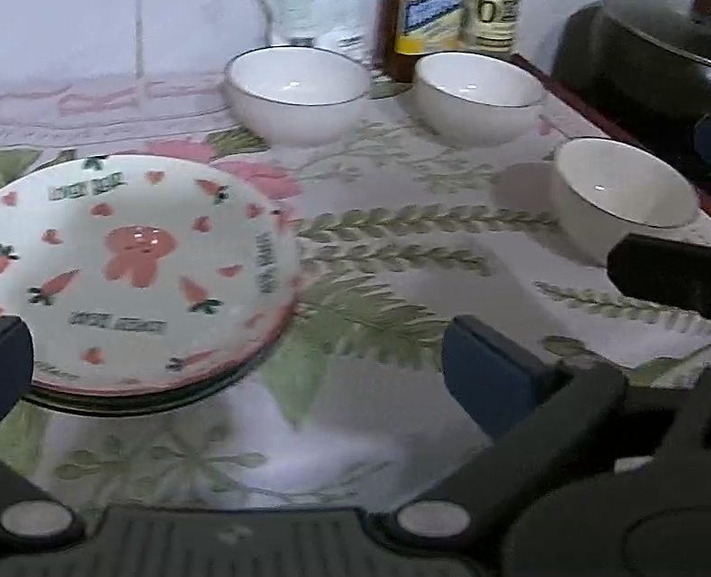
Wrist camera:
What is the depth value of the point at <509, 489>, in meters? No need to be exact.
approximately 0.07 m

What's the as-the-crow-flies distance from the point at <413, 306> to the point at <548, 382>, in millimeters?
approximately 316 mm

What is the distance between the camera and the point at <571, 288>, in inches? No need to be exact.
approximately 18 in

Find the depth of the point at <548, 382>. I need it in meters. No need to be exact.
approximately 0.11 m

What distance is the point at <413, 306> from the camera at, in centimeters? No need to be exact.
approximately 42 cm

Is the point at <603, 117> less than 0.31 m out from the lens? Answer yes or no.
no

